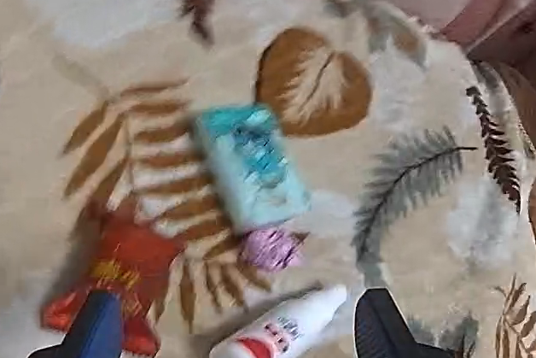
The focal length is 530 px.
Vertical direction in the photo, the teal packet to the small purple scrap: down.
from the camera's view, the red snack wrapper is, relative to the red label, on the left.
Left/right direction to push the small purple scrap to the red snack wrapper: left.
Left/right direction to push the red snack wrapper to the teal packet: right.
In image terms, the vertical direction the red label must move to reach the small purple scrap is up.
